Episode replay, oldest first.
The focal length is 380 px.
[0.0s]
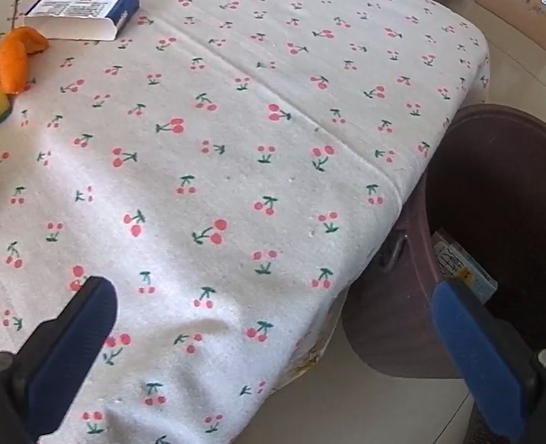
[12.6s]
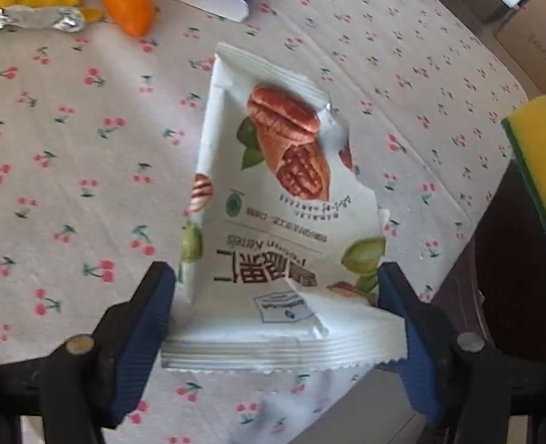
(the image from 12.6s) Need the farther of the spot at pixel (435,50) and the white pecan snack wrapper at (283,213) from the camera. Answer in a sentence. The spot at pixel (435,50), it's more distant.
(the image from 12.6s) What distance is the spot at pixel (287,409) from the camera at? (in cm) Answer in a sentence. I'd say 19.2 cm.
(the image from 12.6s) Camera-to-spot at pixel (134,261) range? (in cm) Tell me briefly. About 18.9 cm.
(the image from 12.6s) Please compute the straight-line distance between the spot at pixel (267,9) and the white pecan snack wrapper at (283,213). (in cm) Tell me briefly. approx 23.1 cm
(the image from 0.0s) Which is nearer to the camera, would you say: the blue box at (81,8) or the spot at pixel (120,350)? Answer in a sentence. Pretty sure it's the spot at pixel (120,350).
